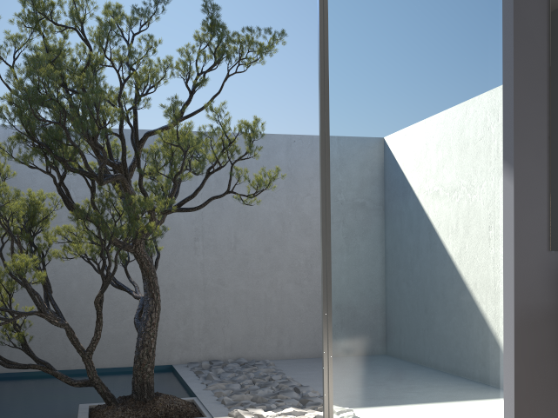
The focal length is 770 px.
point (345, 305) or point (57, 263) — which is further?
point (57, 263)

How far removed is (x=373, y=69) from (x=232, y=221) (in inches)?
232

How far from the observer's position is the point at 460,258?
11.8 ft

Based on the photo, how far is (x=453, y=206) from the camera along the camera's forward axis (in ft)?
11.8

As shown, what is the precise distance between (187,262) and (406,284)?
19.3 ft

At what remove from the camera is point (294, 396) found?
6.56m

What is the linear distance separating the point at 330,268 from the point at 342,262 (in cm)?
7

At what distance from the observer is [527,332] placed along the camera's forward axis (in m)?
3.52

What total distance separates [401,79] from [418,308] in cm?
106

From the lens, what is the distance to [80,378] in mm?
8371

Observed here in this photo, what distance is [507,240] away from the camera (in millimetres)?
3593

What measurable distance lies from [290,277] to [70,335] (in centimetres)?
389

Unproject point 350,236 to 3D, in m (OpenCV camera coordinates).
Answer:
(0.32, 0.13, 3.48)

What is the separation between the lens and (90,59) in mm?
5369

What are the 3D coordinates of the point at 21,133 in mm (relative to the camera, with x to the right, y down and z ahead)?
(-1892, -546, 5862)

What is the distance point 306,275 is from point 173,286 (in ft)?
5.35

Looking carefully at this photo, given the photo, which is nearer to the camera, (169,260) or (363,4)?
(363,4)

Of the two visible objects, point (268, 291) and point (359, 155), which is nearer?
point (359, 155)

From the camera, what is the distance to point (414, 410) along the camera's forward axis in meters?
3.49

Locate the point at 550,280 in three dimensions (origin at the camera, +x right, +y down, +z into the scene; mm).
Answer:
(1283, 334, 3571)

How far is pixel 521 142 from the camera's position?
11.7 ft

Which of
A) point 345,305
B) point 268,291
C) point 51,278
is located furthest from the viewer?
point 268,291

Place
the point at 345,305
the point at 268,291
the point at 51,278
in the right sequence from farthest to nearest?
the point at 268,291, the point at 51,278, the point at 345,305
